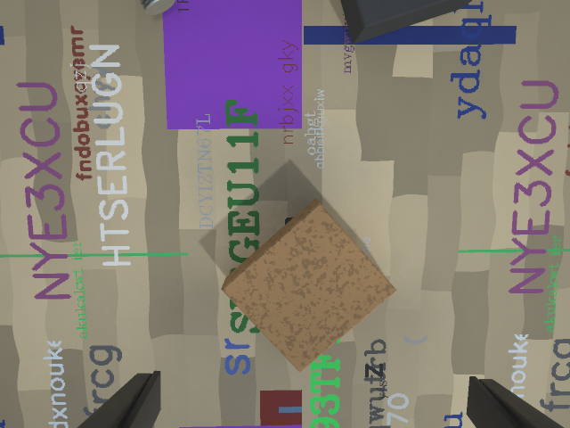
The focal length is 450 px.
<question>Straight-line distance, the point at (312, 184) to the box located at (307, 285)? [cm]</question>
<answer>About 5.4 centimeters.</answer>
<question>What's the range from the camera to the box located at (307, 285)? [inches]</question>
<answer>About 8.8 inches.</answer>
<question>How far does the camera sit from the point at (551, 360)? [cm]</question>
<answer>About 25.5 centimeters.</answer>
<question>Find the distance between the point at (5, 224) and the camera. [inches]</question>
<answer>About 9.4 inches.</answer>
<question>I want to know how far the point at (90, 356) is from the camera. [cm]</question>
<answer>About 24.9 centimeters.</answer>
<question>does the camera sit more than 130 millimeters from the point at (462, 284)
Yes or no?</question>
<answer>Yes.</answer>
